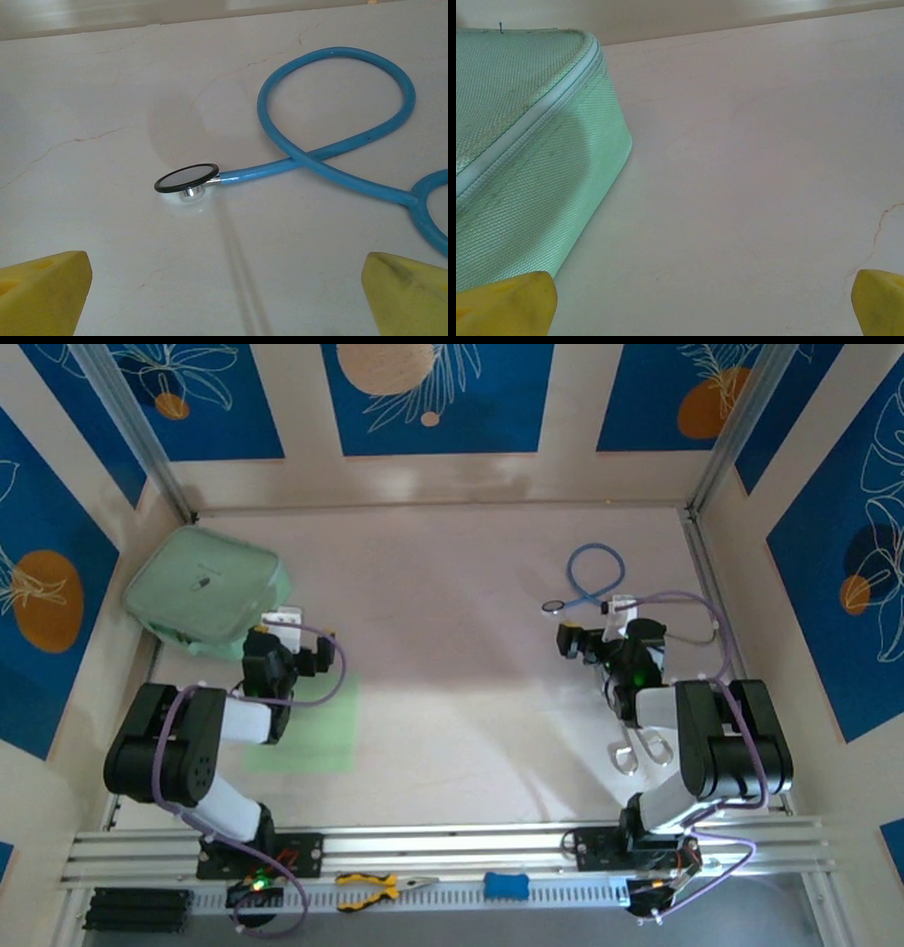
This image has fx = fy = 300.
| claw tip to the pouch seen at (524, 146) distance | 0.101m |
